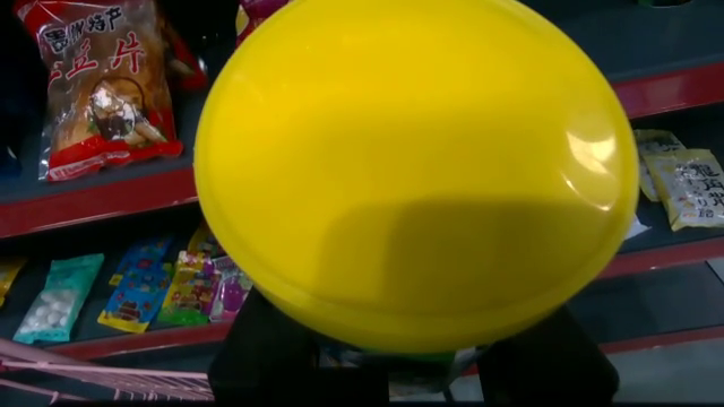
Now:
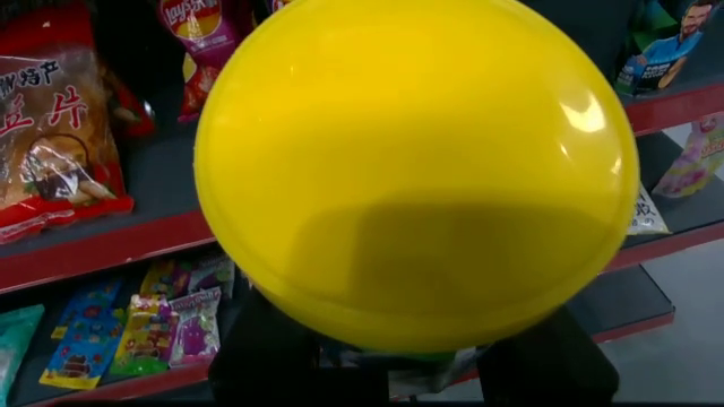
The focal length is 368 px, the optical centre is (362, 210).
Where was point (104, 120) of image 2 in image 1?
[160, 69]
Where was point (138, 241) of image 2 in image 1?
[185, 184]
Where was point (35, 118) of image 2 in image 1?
[99, 61]
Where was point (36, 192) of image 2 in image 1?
[97, 132]
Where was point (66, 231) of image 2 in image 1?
[122, 170]
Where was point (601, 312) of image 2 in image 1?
[659, 313]
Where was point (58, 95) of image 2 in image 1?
[120, 41]
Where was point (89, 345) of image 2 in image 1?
[141, 293]
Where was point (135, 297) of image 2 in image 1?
[182, 254]
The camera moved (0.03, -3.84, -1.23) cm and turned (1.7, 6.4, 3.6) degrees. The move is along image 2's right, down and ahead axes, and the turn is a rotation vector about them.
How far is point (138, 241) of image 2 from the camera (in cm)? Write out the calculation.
Same point in image 1: (185, 184)
Lens distortion: small
Corrected for the turn = (185, 184) rotated by (-1.7, -6.4, -3.6) degrees = (131, 207)
Parallax in y = 207 - 241 = -34 px
Pixels from centre = 207 - 210 = -3 px
Depth = (focal length * move down - pixels from centre * move ahead) / parallax = (368 * (-3.84) - (-3) * (-1.23)) / (-34) = (-1413.12 - 3.69) / (-34) = -1416.81 / (-34) = 41.7 cm
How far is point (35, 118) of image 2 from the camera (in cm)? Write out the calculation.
Same point in image 1: (99, 61)
Lens distortion: small
Corrected for the turn = (99, 61) rotated by (-1.7, -6.4, -3.6) degrees = (25, 80)
Parallax in y = 80 - 118 = -38 px
Pixels from centre = 80 - 210 = -130 px
Depth = (focal length * move down - pixels from centre * move ahead) / parallax = (368 * (-3.84) - (-130) * (-1.23)) / (-38) = (-1413.12 - 159.9) / (-38) = -1573.02 / (-38) = 41.4 cm
